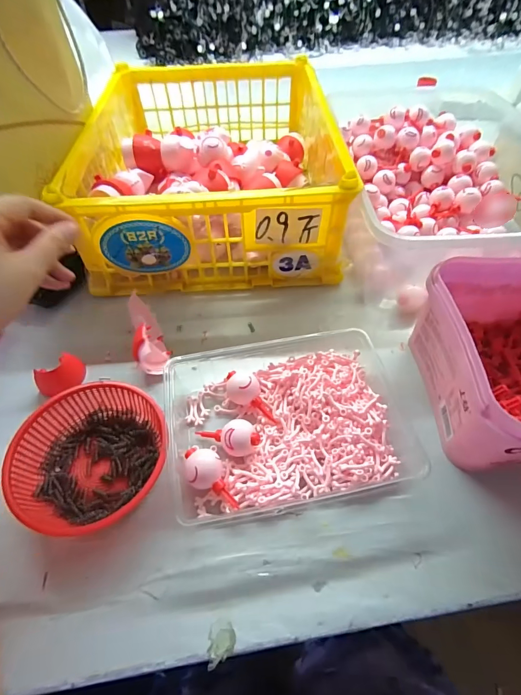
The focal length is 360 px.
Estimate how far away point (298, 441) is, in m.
0.335
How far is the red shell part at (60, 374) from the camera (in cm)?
40.2
